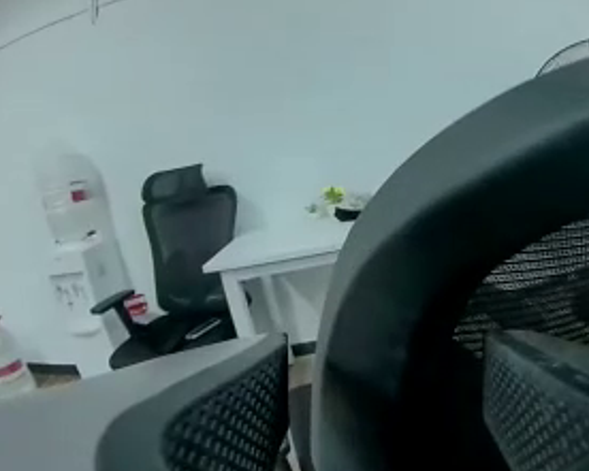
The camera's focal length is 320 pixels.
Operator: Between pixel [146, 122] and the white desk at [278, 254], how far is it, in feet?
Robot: approximately 4.0 feet
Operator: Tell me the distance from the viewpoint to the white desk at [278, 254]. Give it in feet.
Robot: approximately 4.1 feet
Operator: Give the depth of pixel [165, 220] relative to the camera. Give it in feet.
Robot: approximately 6.0 feet
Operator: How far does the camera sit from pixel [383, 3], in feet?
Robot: approximately 5.1 feet
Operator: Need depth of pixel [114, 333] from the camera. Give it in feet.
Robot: approximately 5.9 feet
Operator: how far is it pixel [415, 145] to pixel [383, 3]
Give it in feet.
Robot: approximately 3.0 feet
